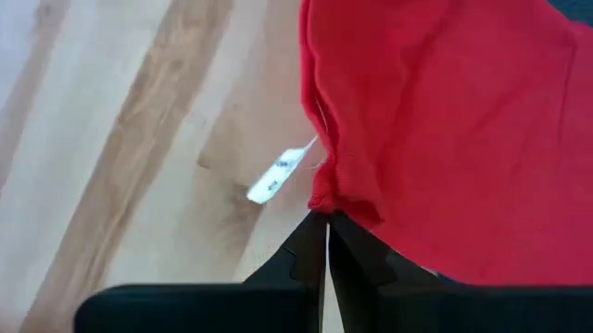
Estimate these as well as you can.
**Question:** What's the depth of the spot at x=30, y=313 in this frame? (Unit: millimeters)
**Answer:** 150 millimeters, roughly.

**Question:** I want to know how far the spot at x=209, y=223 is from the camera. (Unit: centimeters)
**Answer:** Maybe 17.3 centimeters.

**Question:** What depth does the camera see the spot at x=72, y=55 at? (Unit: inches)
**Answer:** I'd estimate 5.8 inches.

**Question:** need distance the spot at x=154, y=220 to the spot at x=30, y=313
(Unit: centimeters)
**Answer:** About 7.3 centimeters apart.

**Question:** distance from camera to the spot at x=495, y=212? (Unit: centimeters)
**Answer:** It's roughly 22.9 centimeters from the lens.

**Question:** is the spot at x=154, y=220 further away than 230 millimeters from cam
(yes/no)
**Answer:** No

